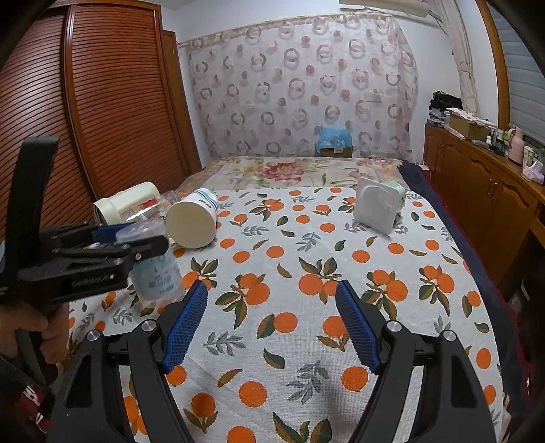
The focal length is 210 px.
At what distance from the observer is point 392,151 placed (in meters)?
1.762

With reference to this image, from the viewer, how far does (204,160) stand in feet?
7.707

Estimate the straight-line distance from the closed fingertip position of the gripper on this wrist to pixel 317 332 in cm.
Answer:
7.1

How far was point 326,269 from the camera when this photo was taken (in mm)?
218

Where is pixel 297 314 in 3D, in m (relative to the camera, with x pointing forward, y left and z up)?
(0.178, -0.024, -0.077)

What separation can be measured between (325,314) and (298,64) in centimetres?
216.2

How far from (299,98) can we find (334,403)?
218.5cm

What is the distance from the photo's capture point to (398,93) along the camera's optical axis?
1.409m

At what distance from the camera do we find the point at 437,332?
12.6 centimetres

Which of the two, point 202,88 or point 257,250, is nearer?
point 257,250

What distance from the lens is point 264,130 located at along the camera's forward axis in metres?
2.036

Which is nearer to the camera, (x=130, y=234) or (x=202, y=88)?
(x=130, y=234)

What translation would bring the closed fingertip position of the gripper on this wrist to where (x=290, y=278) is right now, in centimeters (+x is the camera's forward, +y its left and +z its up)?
(8.6, -1.9, -1.5)

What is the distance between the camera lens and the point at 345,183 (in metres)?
1.009

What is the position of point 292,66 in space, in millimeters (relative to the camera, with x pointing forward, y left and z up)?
(1572, -206, 1570)

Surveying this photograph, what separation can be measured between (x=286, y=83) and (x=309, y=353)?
2.176 meters

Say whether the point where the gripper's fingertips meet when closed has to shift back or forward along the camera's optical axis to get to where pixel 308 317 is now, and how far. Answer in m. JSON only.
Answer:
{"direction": "forward", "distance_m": 0.045}

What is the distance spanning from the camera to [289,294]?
19.9 cm

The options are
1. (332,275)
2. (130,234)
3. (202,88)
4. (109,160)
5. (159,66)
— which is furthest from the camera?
(202,88)

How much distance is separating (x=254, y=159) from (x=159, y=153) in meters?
0.670

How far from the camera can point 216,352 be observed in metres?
0.154

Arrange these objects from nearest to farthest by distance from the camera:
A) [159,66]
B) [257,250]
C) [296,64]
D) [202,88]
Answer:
[257,250]
[159,66]
[296,64]
[202,88]

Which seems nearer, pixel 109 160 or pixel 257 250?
pixel 257 250

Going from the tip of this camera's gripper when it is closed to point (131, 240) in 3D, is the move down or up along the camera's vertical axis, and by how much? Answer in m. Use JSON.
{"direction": "up", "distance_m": 0.026}

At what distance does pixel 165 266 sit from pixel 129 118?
1133mm

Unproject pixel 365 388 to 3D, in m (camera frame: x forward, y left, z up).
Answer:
(0.110, -0.070, -0.118)

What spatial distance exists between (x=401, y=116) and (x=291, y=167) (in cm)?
137.0
